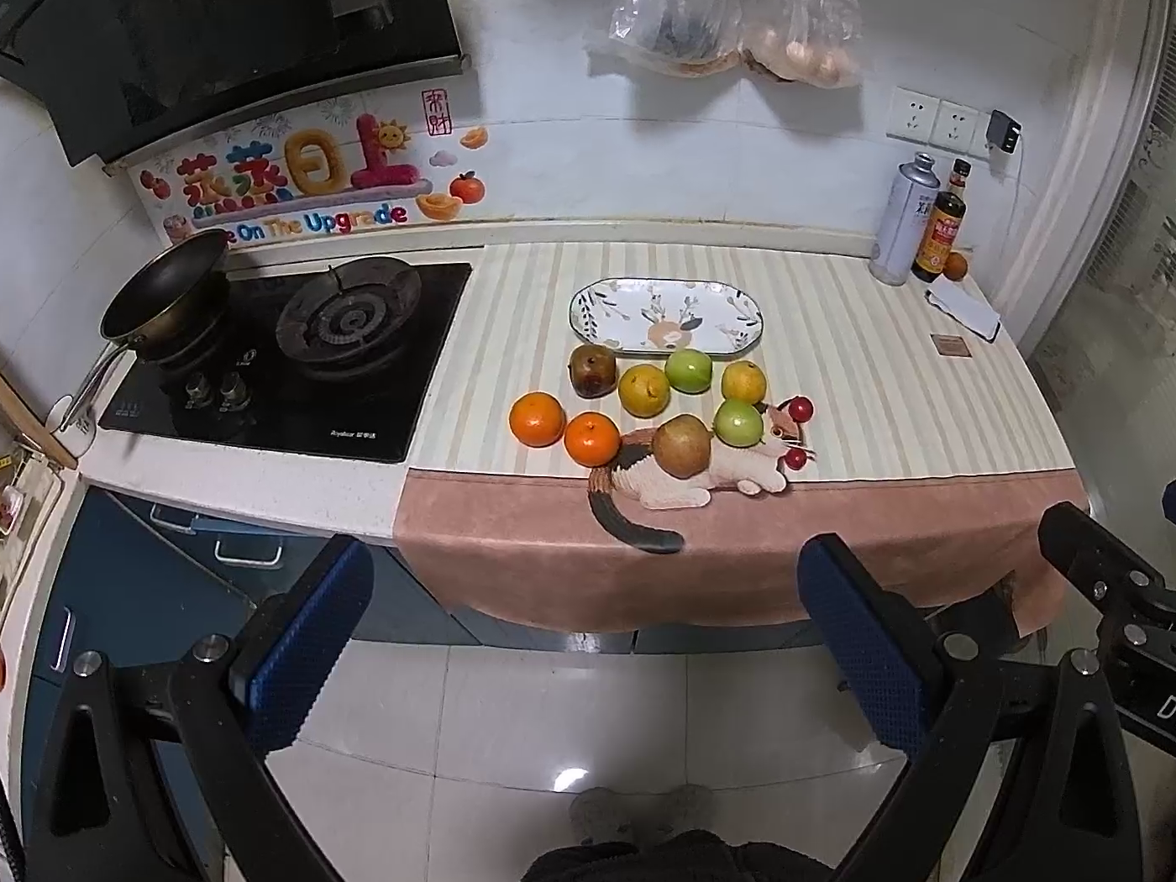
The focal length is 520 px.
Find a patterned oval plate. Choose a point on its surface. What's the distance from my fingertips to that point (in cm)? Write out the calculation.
Where the fingertips would meet: pixel (582, 520), depth ≈ 13.1 cm
Patterned oval plate: pixel (620, 313), depth ≈ 75.7 cm
Ahead = object depth - fingertip depth = 75.7 - 13.1 = 62.6 cm
Right of the fingertips ≈ 5.5 cm
Down from the fingertips ≈ -14.2 cm
Straight-line distance = √(ahead² + right² + down²) = √(62.6² + 5.5² + (-14.2)²) = 64.4 cm
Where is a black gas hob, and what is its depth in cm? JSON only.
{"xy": [242, 393], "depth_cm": 65.8}
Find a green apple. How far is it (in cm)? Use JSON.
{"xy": [685, 366], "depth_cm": 63.1}
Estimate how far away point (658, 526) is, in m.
0.54
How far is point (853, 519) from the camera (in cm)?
52.7
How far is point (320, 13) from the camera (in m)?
0.40
